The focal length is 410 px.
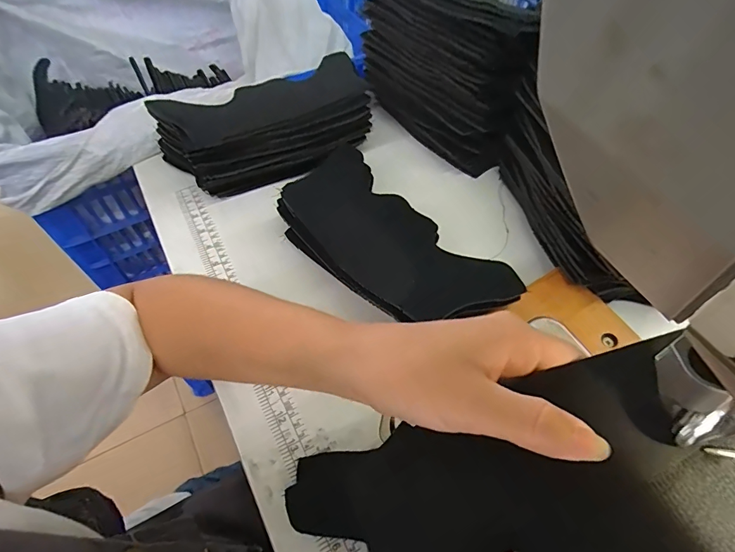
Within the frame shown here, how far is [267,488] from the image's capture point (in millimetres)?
324

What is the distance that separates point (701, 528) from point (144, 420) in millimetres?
1200

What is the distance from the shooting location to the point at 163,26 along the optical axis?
825 mm

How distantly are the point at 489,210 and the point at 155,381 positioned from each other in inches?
15.40

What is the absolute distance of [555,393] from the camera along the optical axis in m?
0.18

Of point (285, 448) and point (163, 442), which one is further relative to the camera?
point (163, 442)

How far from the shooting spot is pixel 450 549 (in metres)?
0.25

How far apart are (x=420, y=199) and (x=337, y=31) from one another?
41.6cm

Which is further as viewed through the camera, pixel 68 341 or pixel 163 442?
pixel 163 442

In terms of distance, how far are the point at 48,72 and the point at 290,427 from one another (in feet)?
2.41

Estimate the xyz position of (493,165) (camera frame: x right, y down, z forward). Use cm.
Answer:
(16.5, -14.3, 53.5)

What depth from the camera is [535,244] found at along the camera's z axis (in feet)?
1.55

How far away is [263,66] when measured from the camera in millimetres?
738

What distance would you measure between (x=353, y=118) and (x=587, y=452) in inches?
16.40

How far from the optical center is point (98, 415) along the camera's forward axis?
10.20 inches

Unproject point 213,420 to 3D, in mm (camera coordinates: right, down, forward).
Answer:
(-420, 396, 1146)

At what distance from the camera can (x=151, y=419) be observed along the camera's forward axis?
1.09 m

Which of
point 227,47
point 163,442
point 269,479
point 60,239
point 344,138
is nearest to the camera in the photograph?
point 269,479

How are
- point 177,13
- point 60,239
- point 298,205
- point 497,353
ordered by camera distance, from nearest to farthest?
1. point 497,353
2. point 298,205
3. point 60,239
4. point 177,13

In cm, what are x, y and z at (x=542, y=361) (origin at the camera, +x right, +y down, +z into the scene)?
(7.7, 3.8, 18.2)

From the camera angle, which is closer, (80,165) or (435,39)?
(435,39)

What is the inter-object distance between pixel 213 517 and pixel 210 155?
38.0cm

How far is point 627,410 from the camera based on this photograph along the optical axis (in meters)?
0.17
